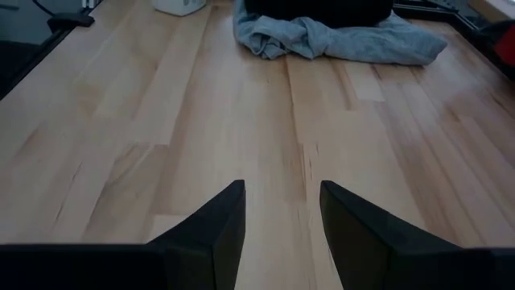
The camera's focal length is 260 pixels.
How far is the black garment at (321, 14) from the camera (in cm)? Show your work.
Physical size ≈ 23.0 cm
Edges: (258, 14), (389, 14)
Size in the image = 389 − 258 = 131 px
Distance = focal length × physical size ÷ size in the image = 260 × 23.0 ÷ 131 = 45.6 cm
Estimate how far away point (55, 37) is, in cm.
38.3
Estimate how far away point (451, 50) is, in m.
0.493
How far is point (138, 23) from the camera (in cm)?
43.6
